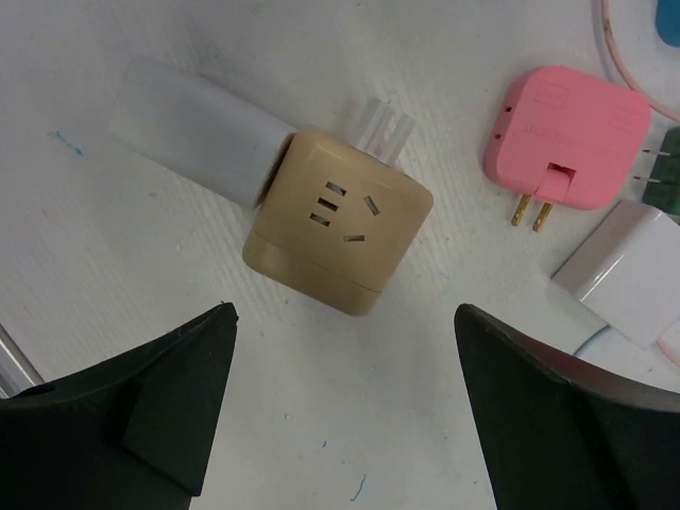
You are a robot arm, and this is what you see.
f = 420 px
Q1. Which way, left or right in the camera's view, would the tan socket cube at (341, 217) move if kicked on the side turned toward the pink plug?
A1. left

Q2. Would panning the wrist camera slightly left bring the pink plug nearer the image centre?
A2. no

